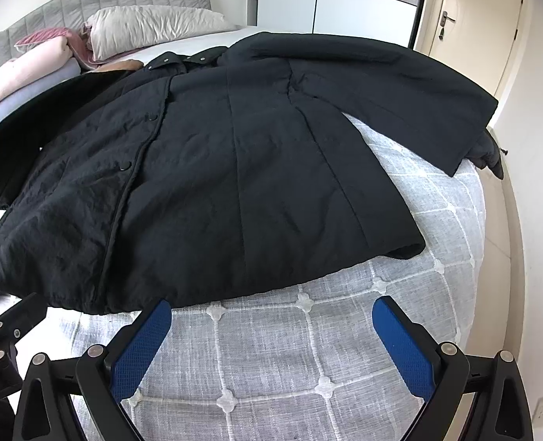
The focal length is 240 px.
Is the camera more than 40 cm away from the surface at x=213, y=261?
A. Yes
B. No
B.
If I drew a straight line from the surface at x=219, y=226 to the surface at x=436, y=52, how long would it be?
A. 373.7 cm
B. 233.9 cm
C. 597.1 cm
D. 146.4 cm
B.
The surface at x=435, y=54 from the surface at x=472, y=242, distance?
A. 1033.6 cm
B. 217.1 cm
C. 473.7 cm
B.
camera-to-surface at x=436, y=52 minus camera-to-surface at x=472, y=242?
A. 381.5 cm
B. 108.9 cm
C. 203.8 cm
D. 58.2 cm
B.
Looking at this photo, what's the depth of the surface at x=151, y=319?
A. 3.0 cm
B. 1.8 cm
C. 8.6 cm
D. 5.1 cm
C.
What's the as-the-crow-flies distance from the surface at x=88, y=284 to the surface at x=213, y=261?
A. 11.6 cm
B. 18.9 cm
A.
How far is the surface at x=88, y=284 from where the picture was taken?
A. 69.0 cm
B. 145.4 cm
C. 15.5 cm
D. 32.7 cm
C.
